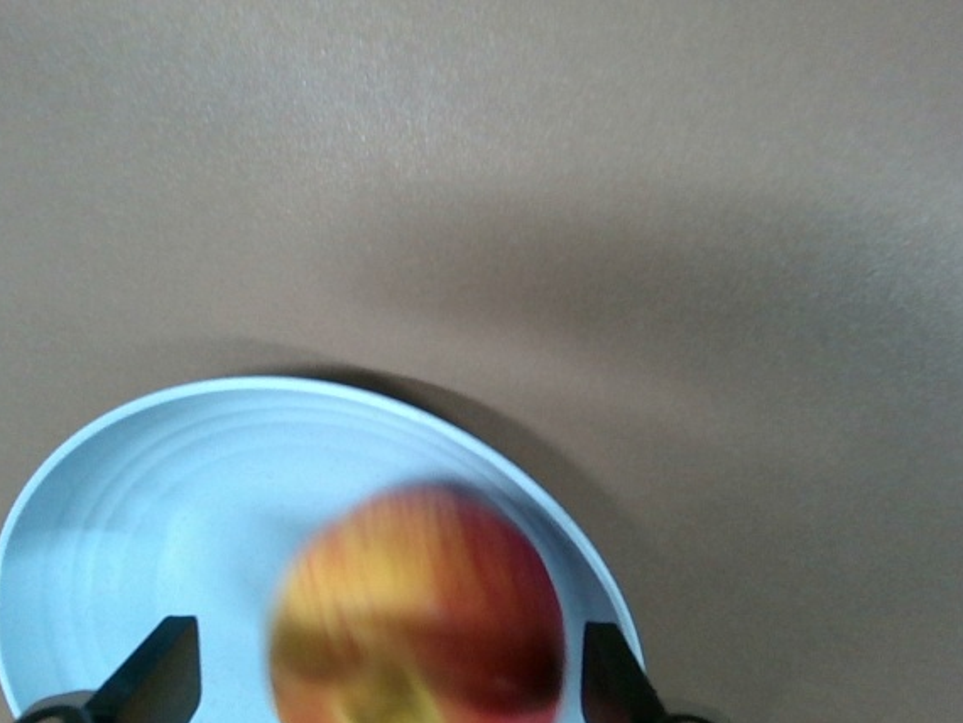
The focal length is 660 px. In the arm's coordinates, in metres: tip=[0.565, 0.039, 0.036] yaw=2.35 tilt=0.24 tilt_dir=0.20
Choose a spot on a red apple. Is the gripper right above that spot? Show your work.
Red apple: pixel (419, 668)
Going straight down, the gripper lands at: (391, 660)
Error right in the image ≈ 0.010 m
Error up in the image ≈ 0.011 m
Image right, in the arm's axes = (cos(yaw), sin(yaw)) = (cos(2.35), sin(2.35)) = (-0.703, 0.711)
Image up, in the arm's axes = (-sin(yaw), cos(yaw)) = (-0.711, -0.703)
Move = error right × image right + error up × image up = 0.010 × (-0.703, 0.711) + 0.011 × (-0.711, -0.703) = (-0.015, -0.001) m
New position = tip + move = (0.565, 0.039) + (-0.015, -0.001) = (0.550, 0.038) m
Distance to move = √((-0.015)² + (-0.001)²) = 0.015 m
Lined up (within 0.02 m)? 0.015 < 0.02, so yes
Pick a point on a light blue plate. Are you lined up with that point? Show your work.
Light blue plate: pixel (142, 541)
Going straight down, the gripper lands at: (391, 660)
Error right in the image ≈ -0.088 m
Error up in the image ≈ 0.009 m
Image right, in the arm's axes = (cos(yaw), sin(yaw)) = (cos(2.35), sin(2.35)) = (-0.703, 0.711)
Image up, in the arm's axes = (-sin(yaw), cos(yaw)) = (-0.711, -0.703)
Move = error right × image right + error up × image up = -0.088 × (-0.703, 0.711) + 0.009 × (-0.711, -0.703) = (0.055, -0.069) m
New position = tip + move = (0.565, 0.039) + (0.055, -0.069) = (0.620, -0.030) m
Distance to move = √(0.055² + (-0.069)²) = 0.088 m
Lined up (within 0.02 m)? 0.088 ≥ 0.02, so no
